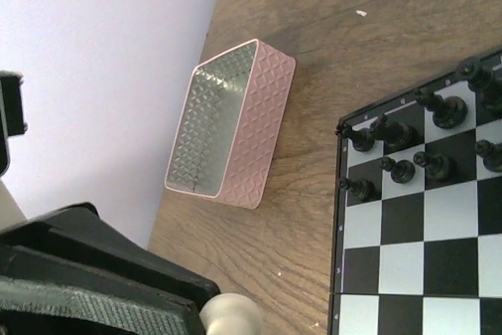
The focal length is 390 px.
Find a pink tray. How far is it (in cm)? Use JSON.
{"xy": [252, 97], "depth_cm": 39.2}
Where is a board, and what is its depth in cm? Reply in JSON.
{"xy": [446, 326], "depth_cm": 21.0}
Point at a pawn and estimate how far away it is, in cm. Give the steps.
Pixel: (499, 157)
Edge pixels: (494, 171), (497, 143)
Apparent span = sqrt((497 - 494)^2 + (171 - 143)^2) = 28 px
Actual span: about 1.4 cm
Distance from the camera = focal length * actual span / apparent span = 390 * 1.4 / 28 = 19.5 cm
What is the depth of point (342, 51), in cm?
35.4
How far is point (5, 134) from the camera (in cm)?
13.8
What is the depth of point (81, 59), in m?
0.637
